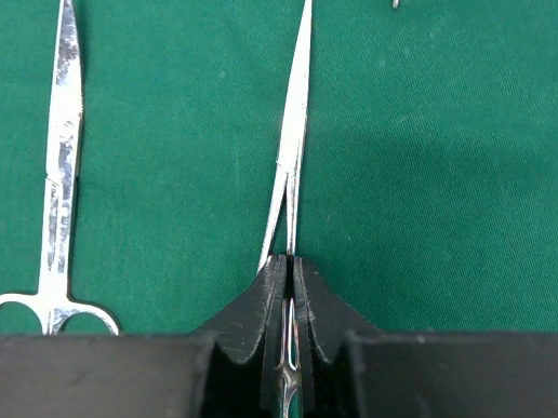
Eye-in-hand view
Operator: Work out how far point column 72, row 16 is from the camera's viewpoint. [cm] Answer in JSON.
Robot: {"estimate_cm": 14.6}
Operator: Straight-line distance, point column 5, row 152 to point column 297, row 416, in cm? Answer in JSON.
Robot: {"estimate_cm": 14.2}
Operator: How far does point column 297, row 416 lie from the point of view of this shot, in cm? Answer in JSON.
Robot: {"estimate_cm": 15.7}
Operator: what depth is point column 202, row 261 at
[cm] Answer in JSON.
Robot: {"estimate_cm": 15.4}
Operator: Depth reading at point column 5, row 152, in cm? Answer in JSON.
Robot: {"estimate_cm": 15.2}
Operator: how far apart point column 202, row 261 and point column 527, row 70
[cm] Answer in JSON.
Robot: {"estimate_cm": 13.2}
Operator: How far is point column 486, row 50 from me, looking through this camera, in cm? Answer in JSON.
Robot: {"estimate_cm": 14.3}
